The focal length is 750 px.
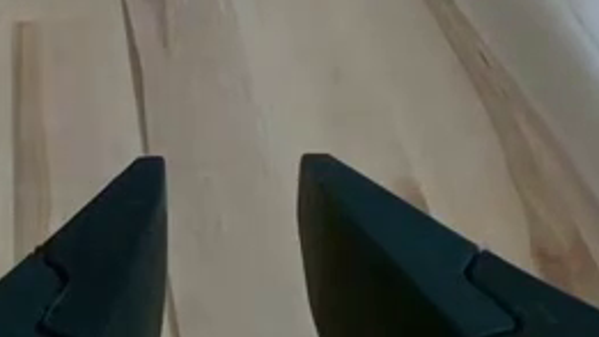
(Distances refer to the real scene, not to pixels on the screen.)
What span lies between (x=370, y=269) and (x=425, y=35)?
22.2 centimetres

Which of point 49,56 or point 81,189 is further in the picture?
point 49,56

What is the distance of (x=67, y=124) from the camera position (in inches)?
9.84

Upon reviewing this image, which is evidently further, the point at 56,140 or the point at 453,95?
the point at 453,95

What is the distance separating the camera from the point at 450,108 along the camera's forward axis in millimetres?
275

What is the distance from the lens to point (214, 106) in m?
0.262

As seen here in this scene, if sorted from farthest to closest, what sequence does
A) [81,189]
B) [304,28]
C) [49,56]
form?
[304,28] > [49,56] > [81,189]

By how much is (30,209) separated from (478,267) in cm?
18.4

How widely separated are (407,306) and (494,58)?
0.757ft

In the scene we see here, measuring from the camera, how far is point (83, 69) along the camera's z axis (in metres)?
0.263

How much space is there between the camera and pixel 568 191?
0.262 m

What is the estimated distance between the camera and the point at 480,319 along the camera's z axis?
6.8cm

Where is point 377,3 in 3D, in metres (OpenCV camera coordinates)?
(0.030, -0.066, 0.300)

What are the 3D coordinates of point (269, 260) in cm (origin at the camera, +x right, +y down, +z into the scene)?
(-1.0, 2.7, 23.4)

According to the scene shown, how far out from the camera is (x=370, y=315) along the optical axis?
8.5cm

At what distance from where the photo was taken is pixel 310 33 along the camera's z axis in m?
0.287

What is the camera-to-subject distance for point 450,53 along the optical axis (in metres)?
0.289

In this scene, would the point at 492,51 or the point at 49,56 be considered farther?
the point at 492,51

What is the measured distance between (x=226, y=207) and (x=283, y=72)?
0.198 ft

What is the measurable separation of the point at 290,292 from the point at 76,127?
0.091 metres

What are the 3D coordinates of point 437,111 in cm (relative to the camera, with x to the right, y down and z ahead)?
(4.7, -2.1, 27.4)

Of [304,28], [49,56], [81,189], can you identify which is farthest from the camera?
[304,28]

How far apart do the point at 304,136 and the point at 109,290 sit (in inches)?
7.70
